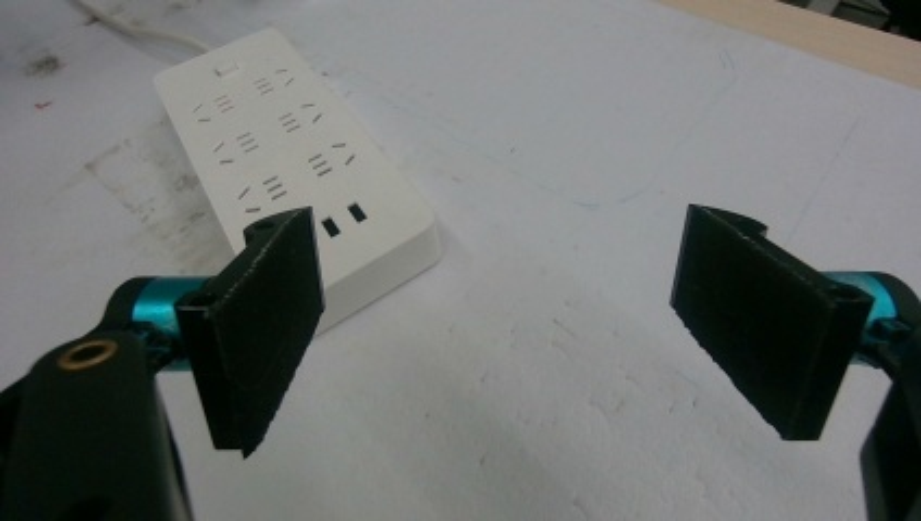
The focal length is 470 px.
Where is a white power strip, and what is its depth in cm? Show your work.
Position in the image: (283, 150)
Edge pixels: (224, 227), (355, 120)
Apparent size = √((355 - 224)² + (227 - 120)²) = 169 px
Actual size ≈ 8.9 cm
Depth = focal length · actual size / apparent size = 470 · 8.9 / 169 = 24.8 cm
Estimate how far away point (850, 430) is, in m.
0.18
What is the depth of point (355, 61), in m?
0.34
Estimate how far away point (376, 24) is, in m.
0.37
